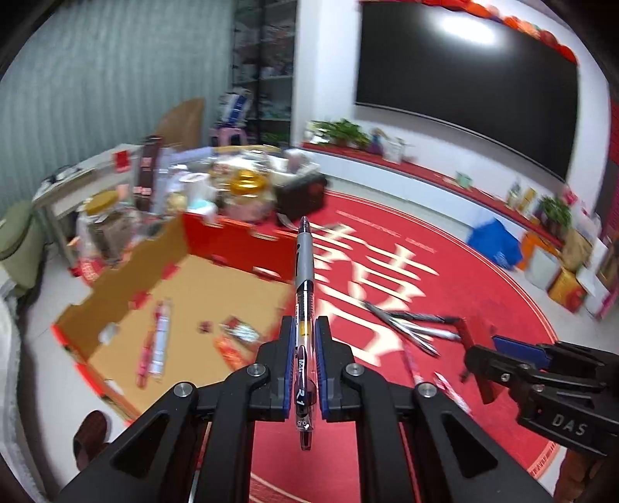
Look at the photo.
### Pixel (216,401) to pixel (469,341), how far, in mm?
Approx. 157 millimeters

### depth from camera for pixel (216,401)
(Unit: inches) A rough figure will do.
Approx. 3 inches

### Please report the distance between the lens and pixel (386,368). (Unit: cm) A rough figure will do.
Approx. 26 centimeters

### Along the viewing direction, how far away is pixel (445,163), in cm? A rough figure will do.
Approx. 155 centimeters

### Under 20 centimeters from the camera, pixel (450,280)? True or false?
False

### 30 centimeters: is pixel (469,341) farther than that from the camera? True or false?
False

